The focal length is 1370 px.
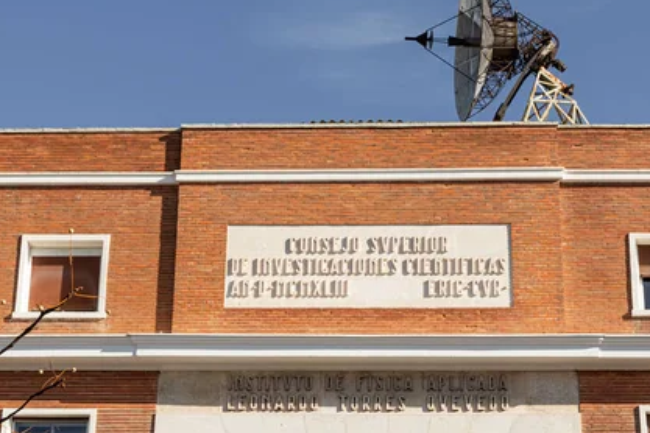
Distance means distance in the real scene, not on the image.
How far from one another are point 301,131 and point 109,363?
182 inches

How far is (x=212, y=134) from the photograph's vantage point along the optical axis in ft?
70.6

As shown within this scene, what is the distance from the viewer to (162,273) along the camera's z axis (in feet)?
69.1

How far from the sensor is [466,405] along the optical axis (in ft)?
65.0

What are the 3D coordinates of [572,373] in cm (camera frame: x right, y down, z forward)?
(361, 228, 1989)

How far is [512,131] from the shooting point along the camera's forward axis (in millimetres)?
21165

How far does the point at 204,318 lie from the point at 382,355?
2.77 metres

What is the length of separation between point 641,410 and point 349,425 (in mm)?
4208

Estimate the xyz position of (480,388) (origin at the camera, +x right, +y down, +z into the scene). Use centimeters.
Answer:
(226, 250, 1987)

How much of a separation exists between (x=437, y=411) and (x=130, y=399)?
4.50 m

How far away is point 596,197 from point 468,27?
6.34 m

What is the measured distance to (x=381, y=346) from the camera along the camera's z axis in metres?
19.8

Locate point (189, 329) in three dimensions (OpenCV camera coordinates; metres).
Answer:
(-2.01, 1.68, 20.40)

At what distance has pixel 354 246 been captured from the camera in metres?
20.7

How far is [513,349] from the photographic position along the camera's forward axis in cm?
1965

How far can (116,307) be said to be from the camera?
21.0 metres

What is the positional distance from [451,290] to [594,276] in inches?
87.9

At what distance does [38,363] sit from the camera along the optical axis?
20.3 m
